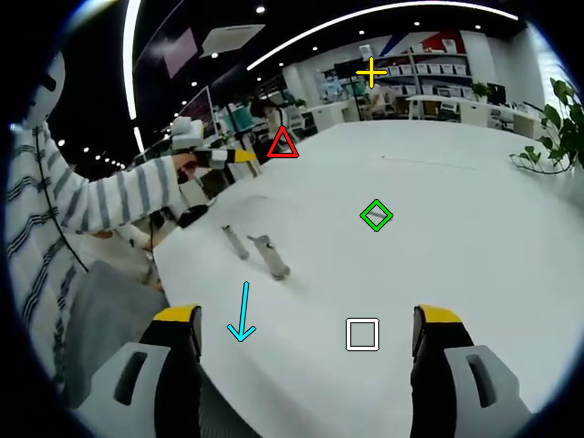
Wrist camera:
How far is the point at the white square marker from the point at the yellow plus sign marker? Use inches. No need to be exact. 224
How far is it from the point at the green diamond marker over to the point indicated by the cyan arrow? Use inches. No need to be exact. 11
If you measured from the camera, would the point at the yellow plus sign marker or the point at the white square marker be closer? point at the white square marker
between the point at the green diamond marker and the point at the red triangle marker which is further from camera point at the red triangle marker
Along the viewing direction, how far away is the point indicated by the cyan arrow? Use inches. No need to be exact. 8
